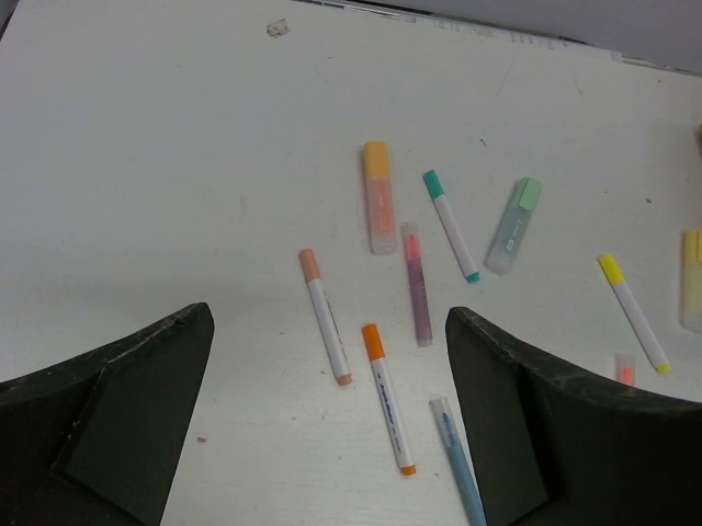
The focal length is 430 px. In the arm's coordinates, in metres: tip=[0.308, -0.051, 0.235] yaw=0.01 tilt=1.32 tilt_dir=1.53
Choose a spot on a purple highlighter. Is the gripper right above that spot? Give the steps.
Purple highlighter: pixel (422, 323)
Going straight down, the gripper lands at: (284, 399)
Gap right in the picture: about 0.117 m
Gap up in the picture: about 0.067 m
Picture right, in the arm's axes = (cos(yaw), sin(yaw)) = (cos(0.01), sin(0.01)) = (1.000, 0.010)
Picture up, in the arm's axes = (-sin(yaw), cos(yaw)) = (-0.010, 1.000)
Move = gap right * picture right + gap up * picture up = 0.117 * (1.000, 0.010) + 0.067 * (-0.010, 1.000) = (0.116, 0.068) m
Goal = tip + move = (0.308, -0.051) + (0.116, 0.068) = (0.424, 0.017) m
Length of the move = sqrt(0.116^2 + 0.068^2) = 0.134 m
Lined up (within 0.02 m)? 0.134 >= 0.02, so no
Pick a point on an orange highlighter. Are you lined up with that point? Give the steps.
Orange highlighter: pixel (374, 345)
Going straight down, the gripper lands at: (284, 399)
Gap right in the picture: about 0.072 m
Gap up in the picture: about 0.045 m
Picture right, in the arm's axes = (cos(yaw), sin(yaw)) = (cos(0.01), sin(0.01)) = (1.000, 0.010)
Picture up, in the arm's axes = (-sin(yaw), cos(yaw)) = (-0.010, 1.000)
Move = gap right * picture right + gap up * picture up = 0.072 * (1.000, 0.010) + 0.045 * (-0.010, 1.000) = (0.072, 0.046) m
Goal = tip + move = (0.308, -0.051) + (0.072, 0.046) = (0.380, -0.005) m
Length of the move = sqrt(0.072^2 + 0.046^2) = 0.085 m
Lined up (within 0.02 m)? 0.085 >= 0.02, so no
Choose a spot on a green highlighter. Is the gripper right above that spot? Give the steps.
Green highlighter: pixel (522, 203)
Going straight down, the gripper lands at: (284, 399)
Gap right in the picture: about 0.227 m
Gap up in the picture: about 0.197 m
Picture right, in the arm's axes = (cos(yaw), sin(yaw)) = (cos(0.01), sin(0.01)) = (1.000, 0.010)
Picture up, in the arm's axes = (-sin(yaw), cos(yaw)) = (-0.010, 1.000)
Move = gap right * picture right + gap up * picture up = 0.227 * (1.000, 0.010) + 0.197 * (-0.010, 1.000) = (0.225, 0.199) m
Goal = tip + move = (0.308, -0.051) + (0.225, 0.199) = (0.533, 0.148) m
Length of the move = sqrt(0.225^2 + 0.199^2) = 0.300 m
Lined up (within 0.02 m)? 0.300 >= 0.02, so no
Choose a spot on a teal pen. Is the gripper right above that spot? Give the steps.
Teal pen: pixel (440, 406)
Going straight down, the gripper lands at: (284, 399)
Gap right in the picture: about 0.130 m
Gap up in the picture: about -0.002 m
Picture right, in the arm's axes = (cos(yaw), sin(yaw)) = (cos(0.01), sin(0.01)) = (1.000, 0.010)
Picture up, in the arm's axes = (-sin(yaw), cos(yaw)) = (-0.010, 1.000)
Move = gap right * picture right + gap up * picture up = 0.130 * (1.000, 0.010) + (-0.002) * (-0.010, 1.000) = (0.130, -0.001) m
Goal = tip + move = (0.308, -0.051) + (0.130, -0.001) = (0.438, -0.052) m
Length of the move = sqrt(0.130^2 + (-0.001)^2) = 0.130 m
Lined up (within 0.02 m)? 0.130 >= 0.02, so no
